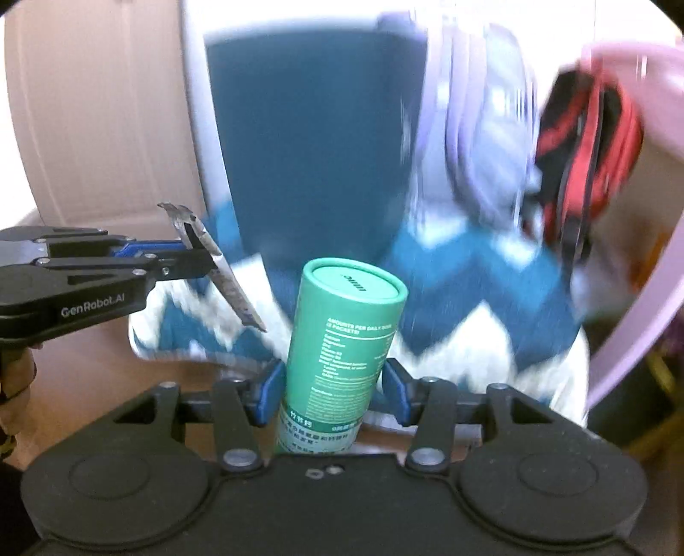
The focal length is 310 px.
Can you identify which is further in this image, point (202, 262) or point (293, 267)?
point (293, 267)

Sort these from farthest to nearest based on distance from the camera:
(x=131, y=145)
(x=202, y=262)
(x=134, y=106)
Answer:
(x=131, y=145) → (x=134, y=106) → (x=202, y=262)

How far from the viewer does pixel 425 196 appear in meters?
0.510

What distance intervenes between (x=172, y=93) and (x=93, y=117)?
0.925ft

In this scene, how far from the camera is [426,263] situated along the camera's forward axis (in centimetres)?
40.7

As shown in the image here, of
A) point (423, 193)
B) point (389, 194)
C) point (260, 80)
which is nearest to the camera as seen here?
point (260, 80)

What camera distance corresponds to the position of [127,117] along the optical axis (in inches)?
24.66

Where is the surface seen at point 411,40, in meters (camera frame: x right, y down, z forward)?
(0.068, -0.225, 0.215)

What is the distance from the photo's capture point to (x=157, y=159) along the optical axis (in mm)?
724

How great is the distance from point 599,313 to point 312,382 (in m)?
0.650

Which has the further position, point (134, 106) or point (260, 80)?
point (134, 106)

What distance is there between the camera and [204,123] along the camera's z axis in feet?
2.428

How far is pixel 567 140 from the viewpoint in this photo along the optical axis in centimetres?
40.7

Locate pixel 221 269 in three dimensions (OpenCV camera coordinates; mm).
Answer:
(-76, -15, 204)

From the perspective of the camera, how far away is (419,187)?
1.663ft

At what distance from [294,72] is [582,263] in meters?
0.498

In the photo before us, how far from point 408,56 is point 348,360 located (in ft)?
0.889

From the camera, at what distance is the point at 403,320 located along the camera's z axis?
0.340 meters

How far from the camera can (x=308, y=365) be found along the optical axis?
0.116m

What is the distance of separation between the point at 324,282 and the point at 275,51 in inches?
8.82

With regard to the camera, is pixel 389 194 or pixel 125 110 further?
pixel 125 110

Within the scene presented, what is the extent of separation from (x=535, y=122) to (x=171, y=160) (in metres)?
0.859

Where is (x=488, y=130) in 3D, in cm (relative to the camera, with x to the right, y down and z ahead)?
(25.1, -26.4, 43.1)
